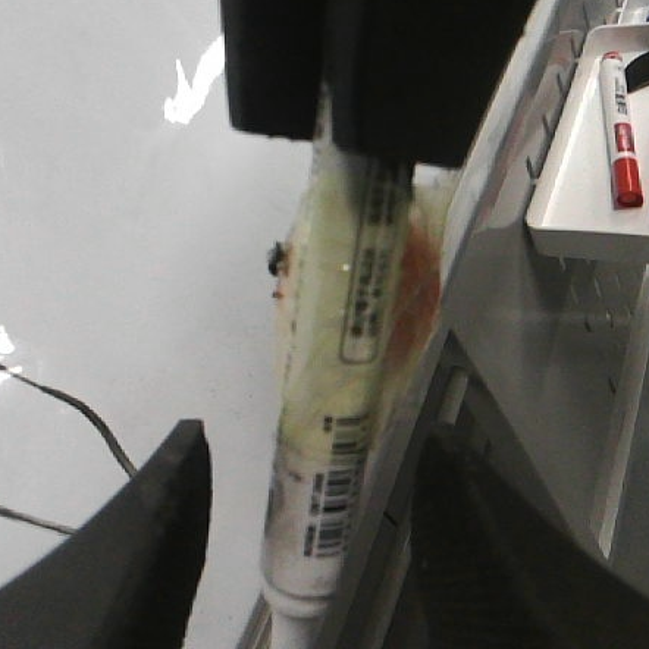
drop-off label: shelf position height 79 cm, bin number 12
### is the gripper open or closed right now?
the two dark fingers at the bottom are spread apart, so it looks open.

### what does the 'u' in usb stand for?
universal

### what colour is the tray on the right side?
the tray on the right is white.

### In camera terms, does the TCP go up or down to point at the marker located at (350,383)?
up

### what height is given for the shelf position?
79 cm

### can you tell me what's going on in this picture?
a close-up wrist camera view shows a pale marker-like tube with a barcode in front of a shiny white surface, with dark gripper parts around it and a red and white marker in a tray on the right.

